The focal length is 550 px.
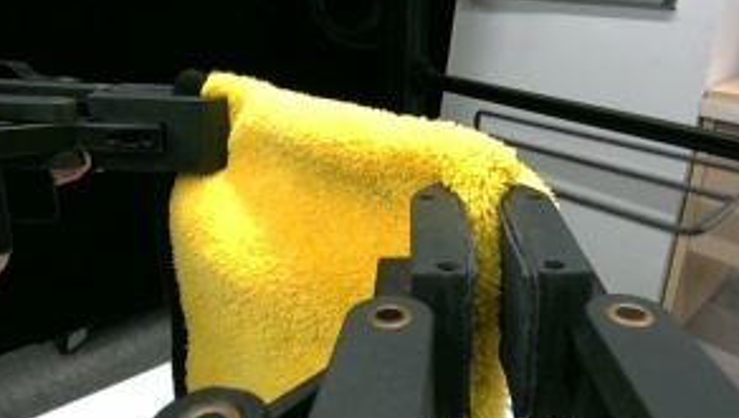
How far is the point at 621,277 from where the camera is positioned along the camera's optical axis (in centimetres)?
151.1

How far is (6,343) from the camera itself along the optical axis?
4.851ft

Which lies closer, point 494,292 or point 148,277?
point 494,292

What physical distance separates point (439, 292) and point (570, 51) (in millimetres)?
1528

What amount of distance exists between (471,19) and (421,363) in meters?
1.74

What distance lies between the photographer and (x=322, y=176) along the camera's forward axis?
153 millimetres

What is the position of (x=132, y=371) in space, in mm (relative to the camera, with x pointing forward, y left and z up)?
(1526, 616, -425)

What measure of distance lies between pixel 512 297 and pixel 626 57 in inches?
56.82

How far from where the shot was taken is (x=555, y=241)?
0.08 meters

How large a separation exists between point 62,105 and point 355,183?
94 millimetres

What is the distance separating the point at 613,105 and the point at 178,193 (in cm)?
140.7

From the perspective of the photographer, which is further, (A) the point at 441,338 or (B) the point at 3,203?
(B) the point at 3,203

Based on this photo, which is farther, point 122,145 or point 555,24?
point 555,24

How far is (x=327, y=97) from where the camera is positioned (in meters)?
1.63

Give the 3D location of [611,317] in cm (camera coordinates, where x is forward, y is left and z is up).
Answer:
(6.6, -3.0, -1.4)

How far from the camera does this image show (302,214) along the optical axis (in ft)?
0.54

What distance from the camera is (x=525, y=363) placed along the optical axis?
0.08m

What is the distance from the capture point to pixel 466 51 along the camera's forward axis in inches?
67.22

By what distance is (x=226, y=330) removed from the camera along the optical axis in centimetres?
18.4

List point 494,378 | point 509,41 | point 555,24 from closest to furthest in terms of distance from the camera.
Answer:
point 494,378, point 555,24, point 509,41

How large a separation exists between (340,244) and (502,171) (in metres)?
0.06

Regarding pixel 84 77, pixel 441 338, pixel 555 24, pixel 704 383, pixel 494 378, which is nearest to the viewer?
pixel 704 383

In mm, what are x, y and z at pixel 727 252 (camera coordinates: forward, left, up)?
(1296, -900, -110)
